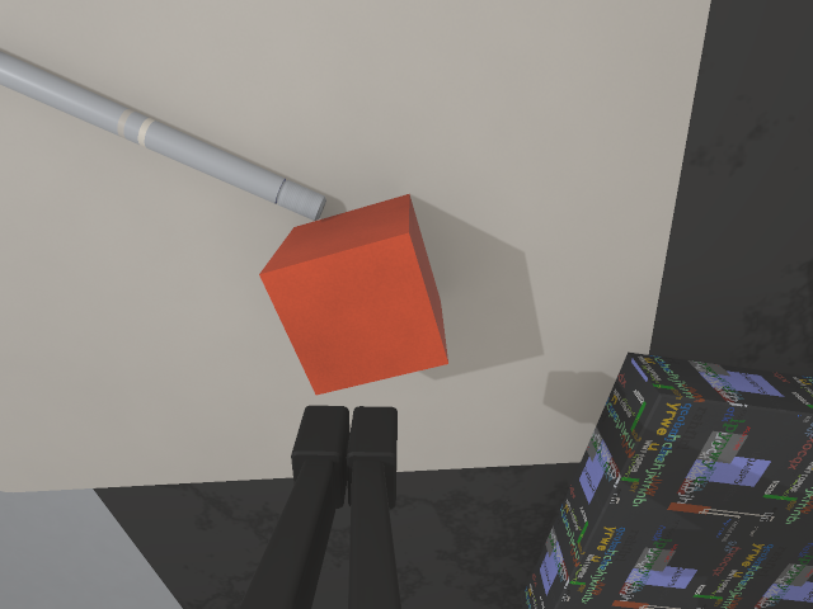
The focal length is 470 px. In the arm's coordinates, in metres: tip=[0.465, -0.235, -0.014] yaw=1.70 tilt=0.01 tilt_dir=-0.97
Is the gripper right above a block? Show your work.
Block: pixel (358, 296)
Where the gripper would land: (366, 346)
Gap right in the picture ≈ -0.002 m
Gap up in the picture ≈ 0.016 m
Picture right, in the arm's axes = (cos(yaw), sin(yaw)) = (cos(1.70), sin(1.70)) = (-0.129, 0.992)
Picture up, in the arm's axes = (-sin(yaw), cos(yaw)) = (-0.992, -0.129)
Move = gap right × picture right + gap up × picture up = -0.002 × (-0.129, 0.992) + 0.016 × (-0.992, -0.129) = (-0.016, -0.004) m
New position = tip + move = (0.465, -0.235) + (-0.016, -0.004) = (0.449, -0.239) m
Length of the move = √((-0.016)² + (-0.004)²) = 0.016 m
Lined up (within 0.02 m)? 0.016 < 0.02, so yes
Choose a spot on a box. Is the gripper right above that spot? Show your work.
Box: pixel (687, 495)
Where the gripper would land: (366, 346)
Gap right in the picture ≈ 0.123 m
Gap up in the picture ≈ -0.073 m
Picture right, in the arm's axes = (cos(yaw), sin(yaw)) = (cos(1.70), sin(1.70)) = (-0.129, 0.992)
Picture up, in the arm's axes = (-sin(yaw), cos(yaw)) = (-0.992, -0.129)
Move = gap right × picture right + gap up × picture up = 0.123 × (-0.129, 0.992) + (-0.073) × (-0.992, -0.129) = (0.057, 0.131) m
New position = tip + move = (0.465, -0.235) + (0.057, 0.131) = (0.522, -0.104) m
Length of the move = √(0.057² + 0.131²) = 0.143 m
Lined up (within 0.02 m)? 0.143 ≥ 0.02, so no
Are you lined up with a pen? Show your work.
Pen: pixel (158, 137)
Where the gripper would land: (366, 346)
Gap right in the picture ≈ -0.065 m
Gap up in the picture ≈ 0.053 m
Picture right, in the arm's axes = (cos(yaw), sin(yaw)) = (cos(1.70), sin(1.70)) = (-0.129, 0.992)
Picture up, in the arm's axes = (-sin(yaw), cos(yaw)) = (-0.992, -0.129)
Move = gap right × picture right + gap up × picture up = -0.065 × (-0.129, 0.992) + 0.053 × (-0.992, -0.129) = (-0.044, -0.071) m
New position = tip + move = (0.465, -0.235) + (-0.044, -0.071) = (0.421, -0.306) m
Length of the move = √((-0.044)² + (-0.071)²) = 0.084 m
Lined up (within 0.02 m)? 0.084 ≥ 0.02, so no
